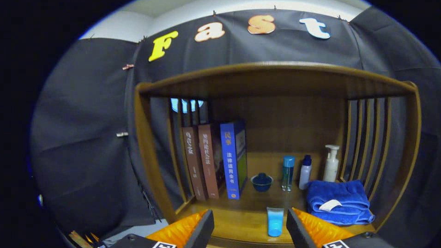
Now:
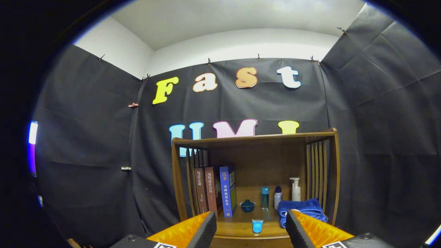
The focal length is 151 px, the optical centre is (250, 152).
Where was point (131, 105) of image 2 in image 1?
[126, 67]
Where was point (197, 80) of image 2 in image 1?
[200, 30]
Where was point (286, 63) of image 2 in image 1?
[310, 16]
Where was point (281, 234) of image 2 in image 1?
hidden
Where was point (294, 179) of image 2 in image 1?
[332, 148]
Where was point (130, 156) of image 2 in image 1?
[127, 120]
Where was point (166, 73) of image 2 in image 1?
[164, 30]
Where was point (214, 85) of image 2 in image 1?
[221, 33]
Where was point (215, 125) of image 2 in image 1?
hidden
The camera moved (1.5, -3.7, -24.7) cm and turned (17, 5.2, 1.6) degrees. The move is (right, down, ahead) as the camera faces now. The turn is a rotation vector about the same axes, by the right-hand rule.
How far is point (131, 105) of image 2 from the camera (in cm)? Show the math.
In image 1: (126, 67)
Lens distortion: too large to triangulate
Depth ≈ 116.8 cm
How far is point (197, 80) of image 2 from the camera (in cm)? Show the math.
In image 1: (200, 30)
Lens distortion: too large to triangulate
Depth ≈ 122.3 cm
